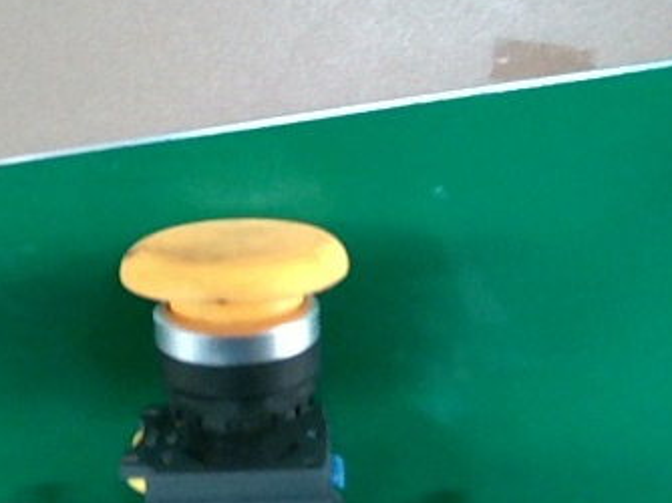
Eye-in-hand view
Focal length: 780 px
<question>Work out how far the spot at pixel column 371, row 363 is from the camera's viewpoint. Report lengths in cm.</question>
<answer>The spot at pixel column 371, row 363 sits about 16 cm away.</answer>
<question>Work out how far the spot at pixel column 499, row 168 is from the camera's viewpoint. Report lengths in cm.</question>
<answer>The spot at pixel column 499, row 168 sits about 15 cm away.</answer>
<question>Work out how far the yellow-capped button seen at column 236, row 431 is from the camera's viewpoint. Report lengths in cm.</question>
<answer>The yellow-capped button seen at column 236, row 431 sits about 13 cm away.</answer>
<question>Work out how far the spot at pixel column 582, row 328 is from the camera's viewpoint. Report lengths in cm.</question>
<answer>The spot at pixel column 582, row 328 sits about 16 cm away.</answer>
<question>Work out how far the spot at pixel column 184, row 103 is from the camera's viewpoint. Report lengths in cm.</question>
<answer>The spot at pixel column 184, row 103 sits about 22 cm away.</answer>
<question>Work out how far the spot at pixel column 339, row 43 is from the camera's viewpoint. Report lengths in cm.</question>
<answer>The spot at pixel column 339, row 43 sits about 22 cm away.</answer>
